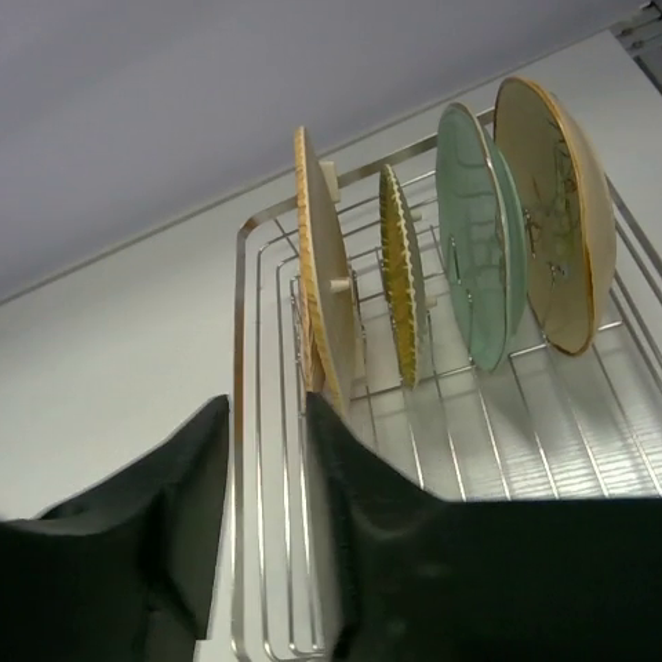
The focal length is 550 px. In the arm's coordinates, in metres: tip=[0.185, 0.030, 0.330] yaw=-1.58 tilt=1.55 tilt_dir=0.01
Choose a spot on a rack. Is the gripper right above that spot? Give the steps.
Rack: at (622, 419)
Going straight down, the gripper lands at: (503, 614)
Offset right in the picture ≈ 0.113 m
Offset up in the picture ≈ 0.117 m
Picture right, in the arm's axes = (cos(yaw), sin(yaw)) = (cos(-1.58), sin(-1.58)) = (-0.009, -1.000)
Picture up, in the arm's axes = (-sin(yaw), cos(yaw)) = (1.000, -0.009)
Move = offset right × picture right + offset up × picture up = 0.113 × (-0.009, -1.000) + 0.117 × (1.000, -0.009) = (0.116, -0.114) m
Target = tip + move = (0.185, 0.030) + (0.116, -0.114) = (0.301, -0.084) m
Distance to move = √(0.116² + (-0.114)²) = 0.163 m
Lined up (within 0.02 m)? 0.163 ≥ 0.02, so no
